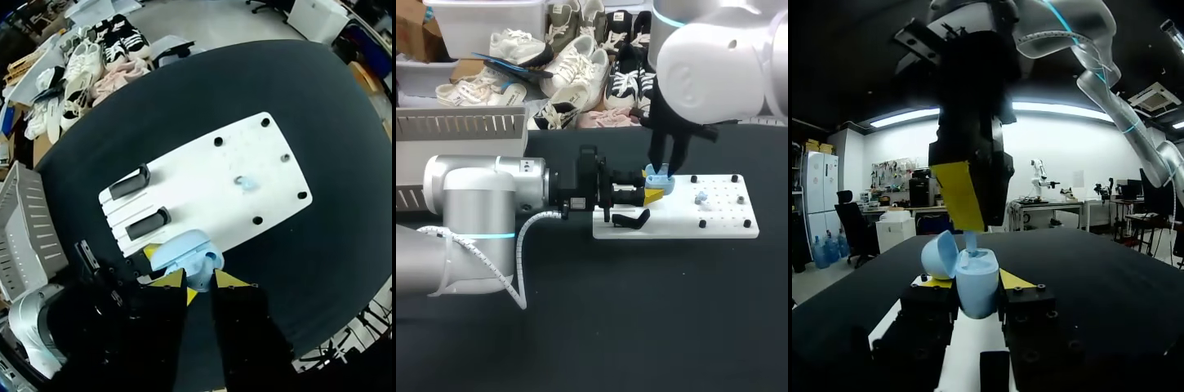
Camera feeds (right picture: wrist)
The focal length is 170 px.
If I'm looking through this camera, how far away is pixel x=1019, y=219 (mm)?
2319 millimeters

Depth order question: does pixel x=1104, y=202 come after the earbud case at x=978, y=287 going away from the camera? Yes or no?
Yes

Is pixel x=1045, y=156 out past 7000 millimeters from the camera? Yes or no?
No

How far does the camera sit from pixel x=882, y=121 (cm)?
271.8 centimeters

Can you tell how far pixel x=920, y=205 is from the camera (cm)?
263.1 centimeters

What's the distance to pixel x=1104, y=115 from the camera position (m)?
2.808 meters

